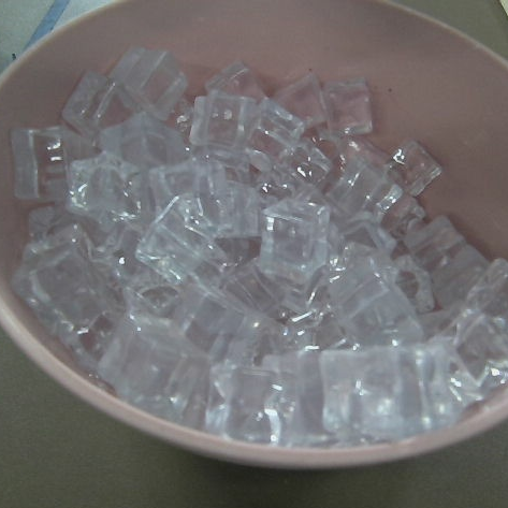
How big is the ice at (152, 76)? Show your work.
Real size: about 2.7 cm
Edges: (127, 52), (177, 100)
Apparent size = sqrt((177 - 127)^2 + (100 - 52)^2) = 69 px
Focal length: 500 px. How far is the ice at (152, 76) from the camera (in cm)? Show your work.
Depth = focal length * real size / apparent size = 500 * 2.7 / 69 = 19.6 cm
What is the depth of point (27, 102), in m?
0.165
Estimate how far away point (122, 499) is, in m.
0.184
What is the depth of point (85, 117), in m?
0.187
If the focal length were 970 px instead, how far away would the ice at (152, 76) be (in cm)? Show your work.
Depth = focal length * real size / apparent size = 970 * 2.7 / 69 = 38.0 cm
